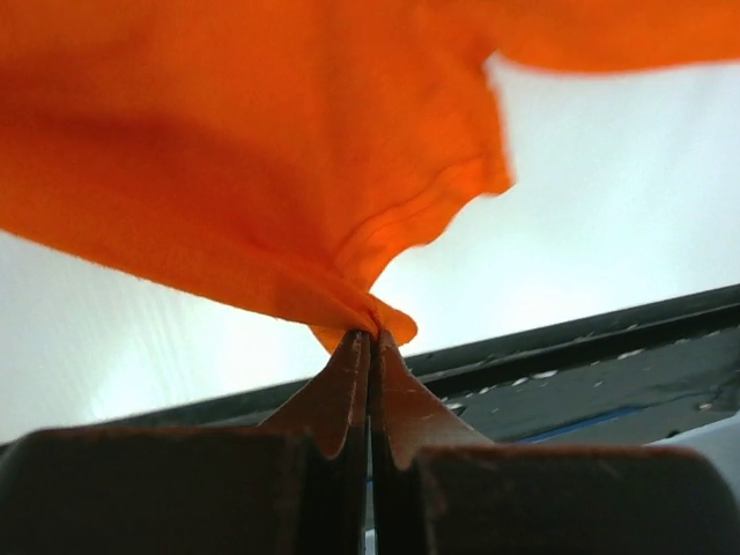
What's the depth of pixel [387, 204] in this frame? 19.6 centimeters
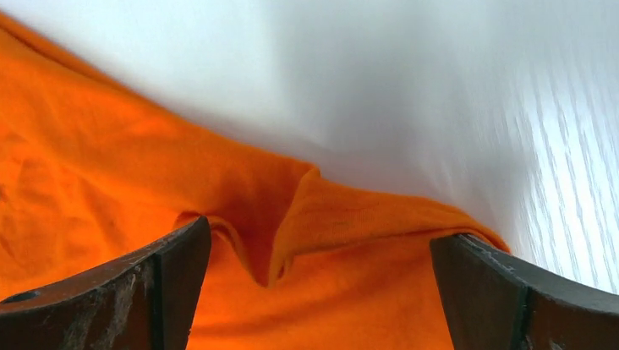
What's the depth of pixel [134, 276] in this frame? 9.1 centimeters
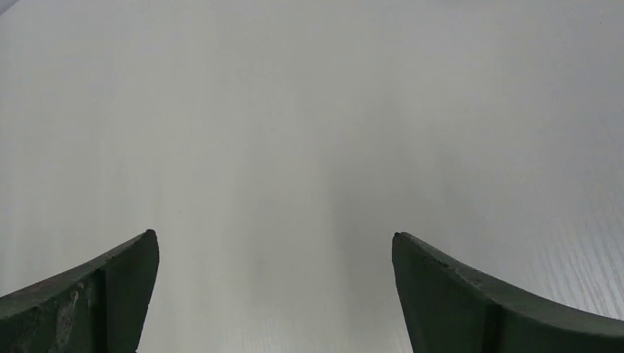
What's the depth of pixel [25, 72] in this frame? 50.3 centimeters
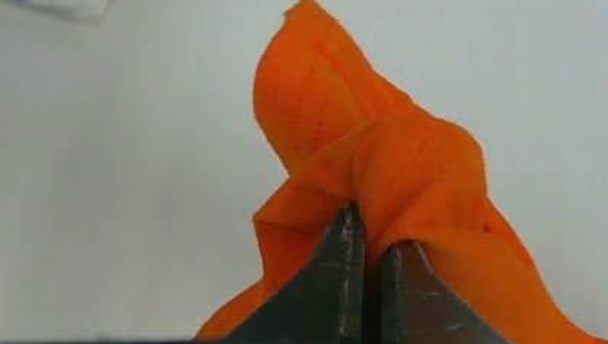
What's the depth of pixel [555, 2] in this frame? 60.5 centimeters
